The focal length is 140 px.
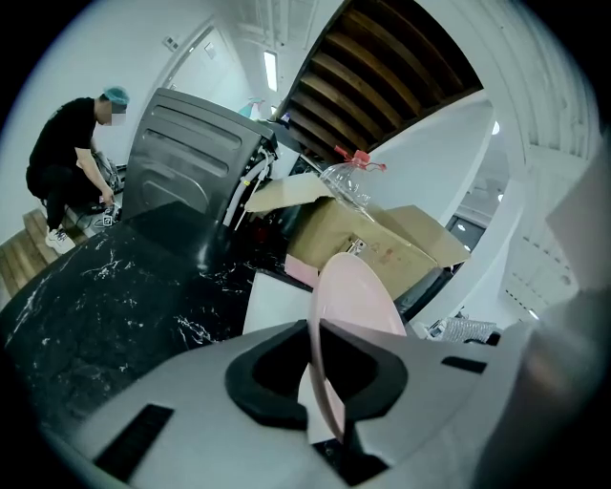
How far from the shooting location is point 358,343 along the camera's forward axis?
0.217 feet

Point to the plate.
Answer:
(355, 295)

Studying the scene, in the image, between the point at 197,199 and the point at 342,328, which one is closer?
the point at 342,328

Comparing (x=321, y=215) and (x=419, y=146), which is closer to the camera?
(x=321, y=215)

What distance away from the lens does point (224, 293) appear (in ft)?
0.672

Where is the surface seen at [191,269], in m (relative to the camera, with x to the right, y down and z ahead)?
(-0.188, 0.038, 0.196)

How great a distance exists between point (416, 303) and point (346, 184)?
4.751 feet

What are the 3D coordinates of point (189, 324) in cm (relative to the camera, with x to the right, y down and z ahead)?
(-14.3, 9.4, 13.4)

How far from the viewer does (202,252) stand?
0.791 feet

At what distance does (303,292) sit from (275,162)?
1076mm

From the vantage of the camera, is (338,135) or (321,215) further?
(338,135)

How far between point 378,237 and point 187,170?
67.4 cm

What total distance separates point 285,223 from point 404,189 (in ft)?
3.728

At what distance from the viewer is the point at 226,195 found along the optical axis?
0.442 meters

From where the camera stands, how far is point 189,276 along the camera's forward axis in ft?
0.607

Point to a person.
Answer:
[71, 162]

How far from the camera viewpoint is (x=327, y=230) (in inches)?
16.55

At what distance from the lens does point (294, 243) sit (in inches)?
21.96

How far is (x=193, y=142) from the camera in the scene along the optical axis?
338 mm
